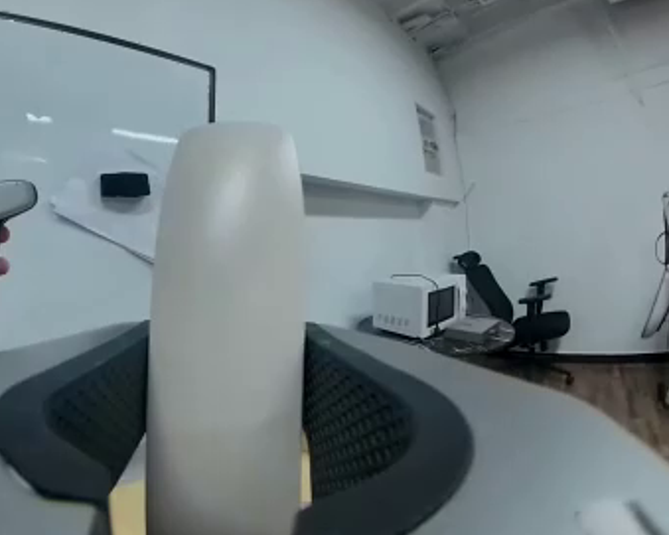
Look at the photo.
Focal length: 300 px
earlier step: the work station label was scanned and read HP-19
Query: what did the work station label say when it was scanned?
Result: the label read HP-19.
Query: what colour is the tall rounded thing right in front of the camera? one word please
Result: white
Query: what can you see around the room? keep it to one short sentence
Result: there's a whiteboard, a small table with a boxy appliance on it, an office chair and part of someone's hand.
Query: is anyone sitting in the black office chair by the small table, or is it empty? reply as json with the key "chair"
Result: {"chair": "empty"}
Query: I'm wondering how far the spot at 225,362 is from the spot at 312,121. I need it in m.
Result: 1.4 m.
